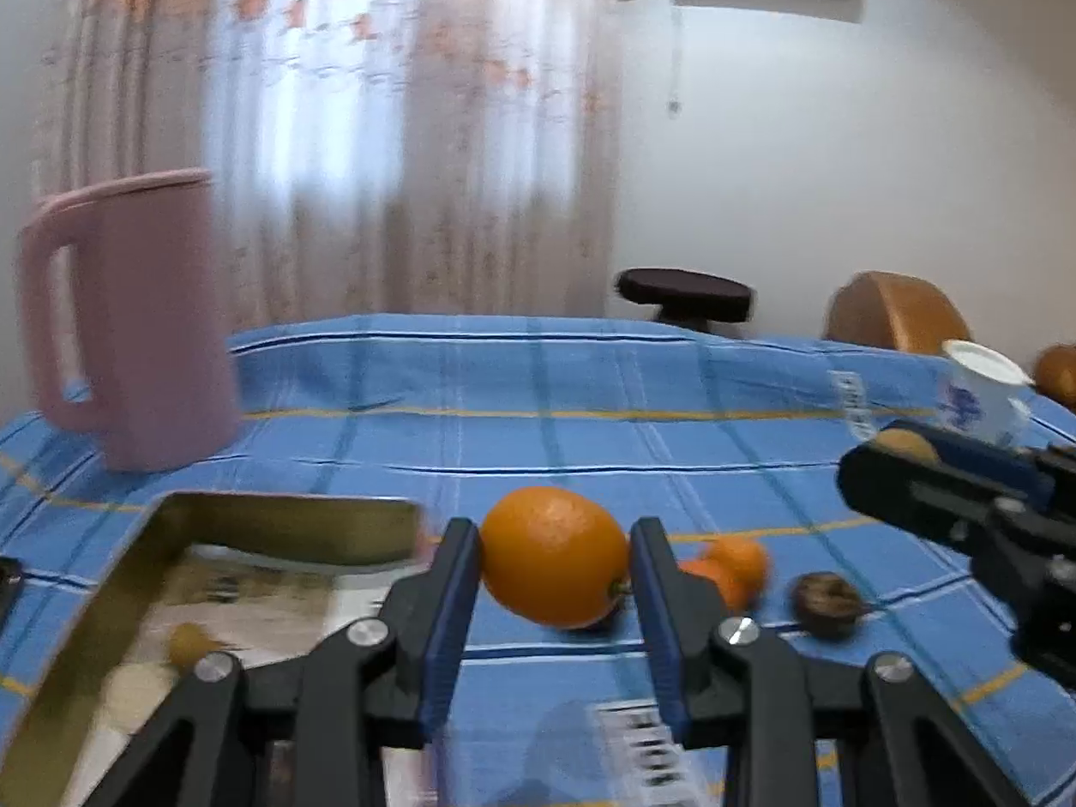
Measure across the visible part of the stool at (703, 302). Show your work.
True size ≈ 58.8 cm
Edge pixels: (616, 281), (751, 315)
Apparent size = √((751 − 616)² + (315 − 281)²) = 139 px
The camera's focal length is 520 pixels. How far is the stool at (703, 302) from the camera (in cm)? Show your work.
Depth = focal length × true size / apparent size = 520 × 58.8 / 139 = 220.0 cm
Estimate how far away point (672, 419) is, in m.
0.44
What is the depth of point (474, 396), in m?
0.43
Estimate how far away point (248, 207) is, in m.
0.88
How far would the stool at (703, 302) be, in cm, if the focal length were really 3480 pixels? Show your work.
Depth = focal length × true size / apparent size = 3480 × 58.8 / 139 = 1472.1 cm
